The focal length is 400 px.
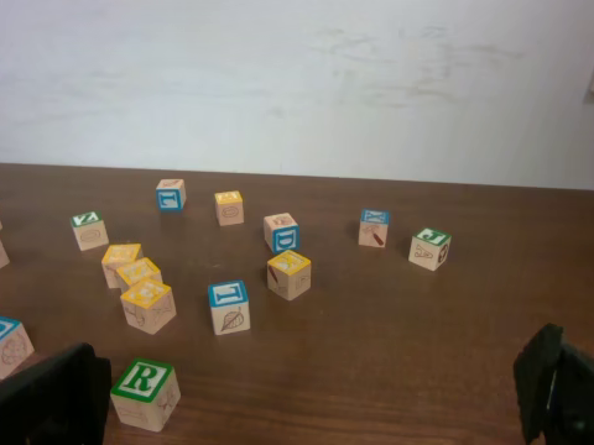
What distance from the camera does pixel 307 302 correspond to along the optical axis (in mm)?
369

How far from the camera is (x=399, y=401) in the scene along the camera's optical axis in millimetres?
280

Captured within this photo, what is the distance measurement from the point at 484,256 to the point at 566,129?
26.9 cm

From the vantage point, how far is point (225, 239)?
464mm

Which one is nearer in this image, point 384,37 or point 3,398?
point 3,398

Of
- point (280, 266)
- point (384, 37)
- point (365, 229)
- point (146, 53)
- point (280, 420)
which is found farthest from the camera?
point (146, 53)

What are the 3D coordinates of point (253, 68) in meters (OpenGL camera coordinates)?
(-0.061, 0.214, -0.556)

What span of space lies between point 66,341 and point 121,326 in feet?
0.14

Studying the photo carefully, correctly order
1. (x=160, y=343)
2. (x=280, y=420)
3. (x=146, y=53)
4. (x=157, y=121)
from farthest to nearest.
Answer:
(x=157, y=121) > (x=146, y=53) > (x=160, y=343) > (x=280, y=420)

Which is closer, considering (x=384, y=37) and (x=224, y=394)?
(x=224, y=394)

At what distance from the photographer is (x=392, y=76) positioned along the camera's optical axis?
54.4 cm

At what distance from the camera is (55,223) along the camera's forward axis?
19.42 inches

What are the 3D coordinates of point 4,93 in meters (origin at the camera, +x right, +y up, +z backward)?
(-0.448, 0.198, -0.607)

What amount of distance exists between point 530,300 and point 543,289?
1.09 inches

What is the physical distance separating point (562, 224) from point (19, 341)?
1.924 feet

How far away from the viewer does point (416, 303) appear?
1.212ft

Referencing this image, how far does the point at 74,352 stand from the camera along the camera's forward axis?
8.1cm

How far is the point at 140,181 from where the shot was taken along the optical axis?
0.60 metres

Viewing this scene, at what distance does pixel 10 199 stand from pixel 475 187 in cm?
66.4

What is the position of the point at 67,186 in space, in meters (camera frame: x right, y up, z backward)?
(-0.339, 0.054, -0.588)

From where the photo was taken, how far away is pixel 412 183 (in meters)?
0.60

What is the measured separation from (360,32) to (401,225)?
258 millimetres
